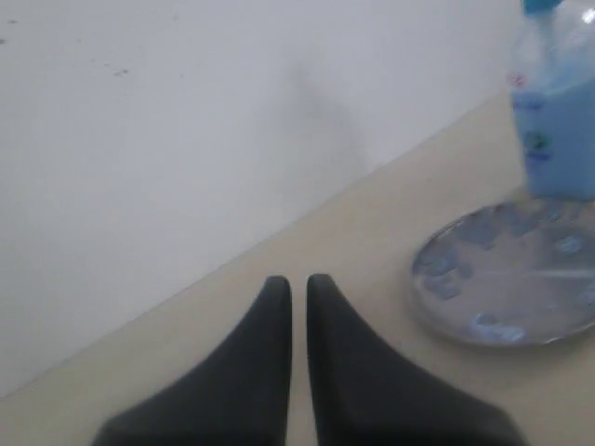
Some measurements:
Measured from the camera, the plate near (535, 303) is 411 millimeters away.
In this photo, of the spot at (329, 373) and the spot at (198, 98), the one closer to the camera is the spot at (329, 373).
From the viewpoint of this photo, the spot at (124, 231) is 664 millimeters away.
